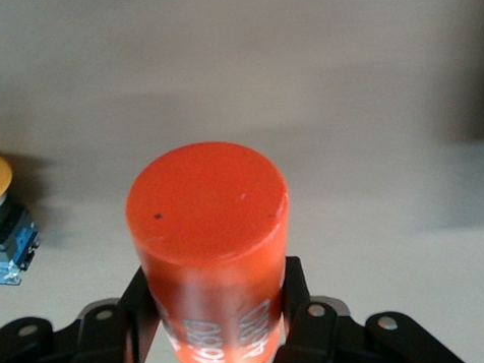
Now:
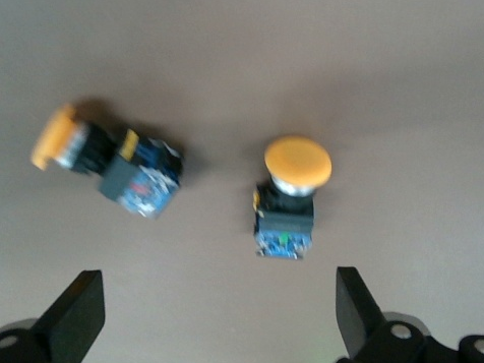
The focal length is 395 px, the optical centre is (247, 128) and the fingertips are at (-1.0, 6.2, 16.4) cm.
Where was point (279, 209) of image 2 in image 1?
out of view
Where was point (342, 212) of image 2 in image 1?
[78, 229]
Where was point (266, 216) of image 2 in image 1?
out of view
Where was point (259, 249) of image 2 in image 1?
out of view
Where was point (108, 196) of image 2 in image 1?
out of view
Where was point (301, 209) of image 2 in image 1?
out of view
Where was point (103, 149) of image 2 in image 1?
out of view
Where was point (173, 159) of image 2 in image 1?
out of view
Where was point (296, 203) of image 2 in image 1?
out of view
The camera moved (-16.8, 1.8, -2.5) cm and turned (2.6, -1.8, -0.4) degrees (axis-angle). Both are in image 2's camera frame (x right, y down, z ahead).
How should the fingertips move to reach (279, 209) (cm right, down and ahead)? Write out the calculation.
In image 1: out of view, so can't triangulate
Estimated depth ≈ 23.9 cm
Right of the camera = (x - centre x) * depth / focal length = (279 - 247) * 23.9 / 395 = 1.9 cm
Down from the camera = (y - centre y) * depth / focal length = (209 - 128) * 23.9 / 395 = 4.9 cm
From the fingertips = (right, down, depth) - fingertips = (1.9, 4.9, 23.9) - (-1.0, 6.2, 16.4) = (2.9, -1.3, 7.5) cm
Is that point where the fingertips would close? no
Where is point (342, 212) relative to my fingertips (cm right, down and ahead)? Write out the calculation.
In image 1: (78, 229)
Lens distortion: small
Corrected for the turn = (78, 229) rotated by (-2.6, 1.8, 0.4) degrees = (90, 246)
Disparity in x = 90 - 342 = -252 px
Pixels from centre = 90 - 247 = -157 px
Depth = (focal length * move right - pixels from centre * move ahead) / disparity = (395 * (-16.8) - (-157) * (-2.5)) / (-252) = (-6636 - 392.5) / (-252) = -7028.5 / (-252) = 27.9 cm
Right of the camera = (x - centre x) * depth / focal length = (342 - 247) * 27.9 / 395 = 6.7 cm
Down from the camera = (y - centre y) * depth / focal length = (212 - 128) * 27.9 / 395 = 5.9 cm
From the fingertips = (right, down, depth) - fingertips = (6.7, 5.9, 27.9) - (-1.0, 6.2, 16.4) = (7.7, -0.3, 11.5) cm
Is that point where the fingertips would close? no
